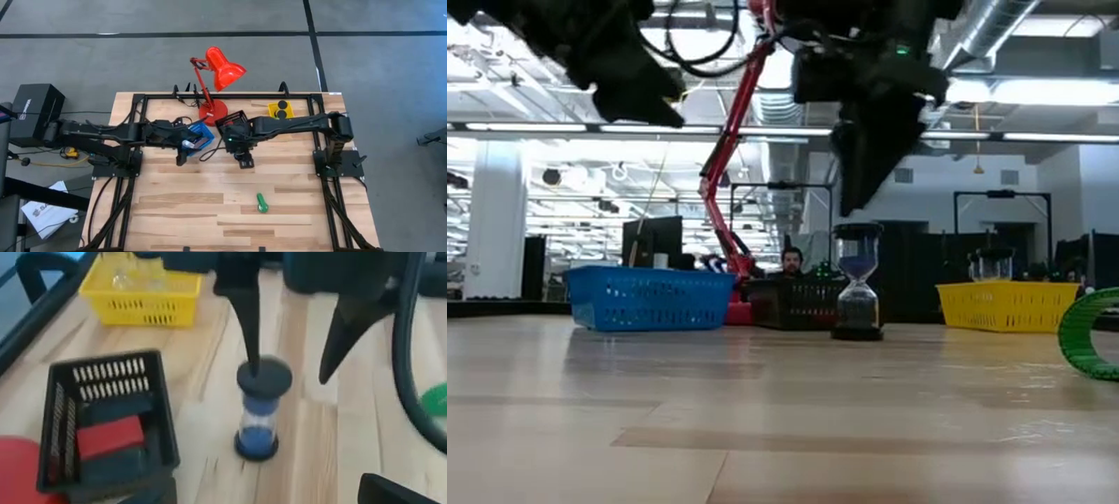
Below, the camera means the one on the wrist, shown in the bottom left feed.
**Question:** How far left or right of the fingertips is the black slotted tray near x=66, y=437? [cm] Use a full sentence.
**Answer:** The left/right displacement of the black slotted tray near x=66, y=437 relative to the tool tip is 17.8 cm to the left.

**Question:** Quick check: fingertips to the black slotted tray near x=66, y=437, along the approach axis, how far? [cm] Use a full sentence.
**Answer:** The forward offset of the black slotted tray near x=66, y=437 from the gripper's fingertips along the approach axis is 21.4 cm.

